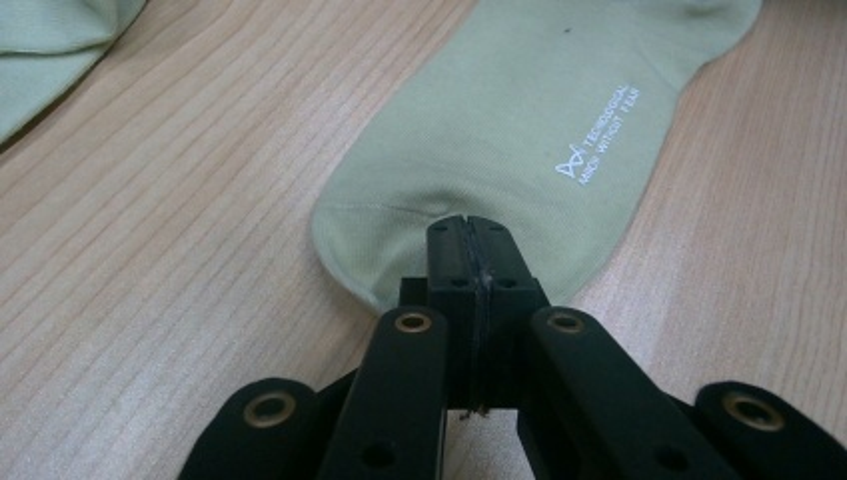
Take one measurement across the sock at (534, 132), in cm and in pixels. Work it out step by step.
Physical size ~ 7.9 cm
Edge pixels: (428, 62), (636, 201)
Size in the image = sqrt((636 - 428)**2 + (201 - 62)**2) = 250 px
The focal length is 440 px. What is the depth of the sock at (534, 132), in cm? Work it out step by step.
Depth = focal length * physical size / size in the image = 440 * 7.9 / 250 = 13.9 cm
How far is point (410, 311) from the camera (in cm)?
7.2
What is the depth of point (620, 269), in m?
0.118
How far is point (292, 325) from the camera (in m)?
0.105
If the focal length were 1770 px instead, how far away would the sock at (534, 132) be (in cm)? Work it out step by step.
Depth = focal length * physical size / size in the image = 1770 * 7.9 / 250 = 55.9 cm
